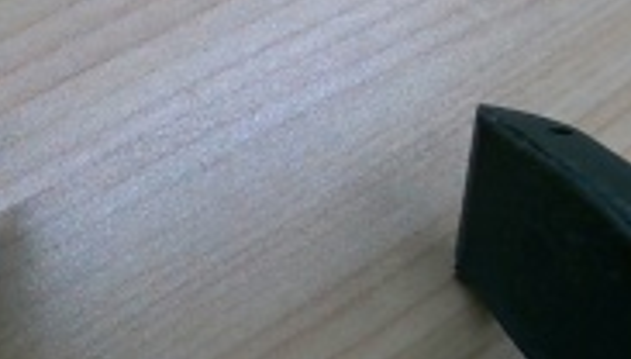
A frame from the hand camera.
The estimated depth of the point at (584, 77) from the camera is 13.2 cm.
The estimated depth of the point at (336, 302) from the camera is 10.8 cm.
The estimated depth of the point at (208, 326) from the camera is 10.3 cm.
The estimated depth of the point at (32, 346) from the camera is 9.7 cm.
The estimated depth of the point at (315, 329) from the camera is 10.6 cm.
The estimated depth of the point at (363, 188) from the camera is 11.6 cm.
